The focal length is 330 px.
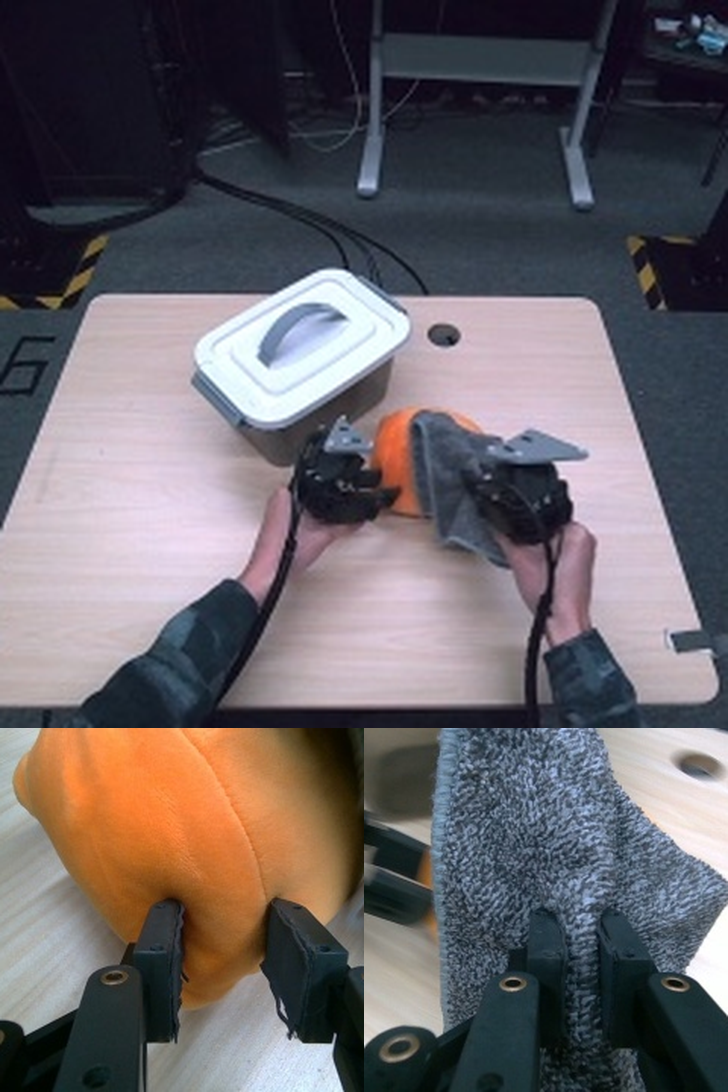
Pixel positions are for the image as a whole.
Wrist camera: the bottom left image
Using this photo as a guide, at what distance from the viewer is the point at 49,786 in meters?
0.100

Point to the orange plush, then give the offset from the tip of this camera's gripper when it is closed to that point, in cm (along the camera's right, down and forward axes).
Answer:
(202, 842), offset (-1.0, -2.5, -2.7)

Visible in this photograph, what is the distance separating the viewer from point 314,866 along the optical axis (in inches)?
3.89

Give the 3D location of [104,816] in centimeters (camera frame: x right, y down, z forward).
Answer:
(-2.1, -2.6, 9.2)

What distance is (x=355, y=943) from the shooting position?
0.165 metres

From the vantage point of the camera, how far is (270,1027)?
0.140 m

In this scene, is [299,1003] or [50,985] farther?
[50,985]

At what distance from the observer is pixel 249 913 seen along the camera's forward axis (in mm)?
94

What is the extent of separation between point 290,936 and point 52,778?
0.265ft

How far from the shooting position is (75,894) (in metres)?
0.162

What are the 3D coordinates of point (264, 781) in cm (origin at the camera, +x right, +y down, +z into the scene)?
(2.2, -3.4, 8.5)

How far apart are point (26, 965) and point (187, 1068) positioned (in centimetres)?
8.0

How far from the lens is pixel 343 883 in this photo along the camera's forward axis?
113mm

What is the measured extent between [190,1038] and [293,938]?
0.077 meters

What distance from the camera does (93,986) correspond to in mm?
66

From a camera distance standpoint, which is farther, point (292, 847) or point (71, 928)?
point (71, 928)

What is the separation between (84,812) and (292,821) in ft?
0.206
